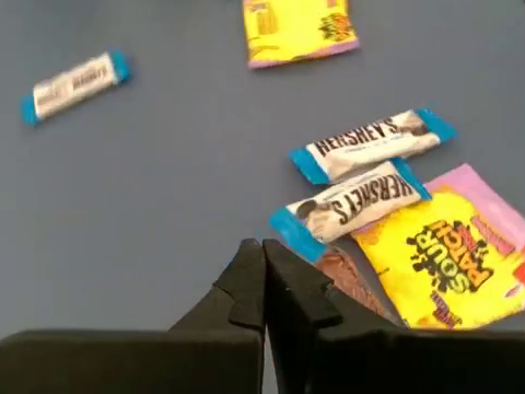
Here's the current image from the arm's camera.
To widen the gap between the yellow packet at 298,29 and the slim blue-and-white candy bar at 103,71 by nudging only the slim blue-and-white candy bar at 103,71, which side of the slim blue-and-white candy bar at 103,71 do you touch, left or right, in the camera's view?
Right.
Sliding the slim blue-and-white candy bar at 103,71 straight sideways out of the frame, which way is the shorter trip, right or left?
Left.
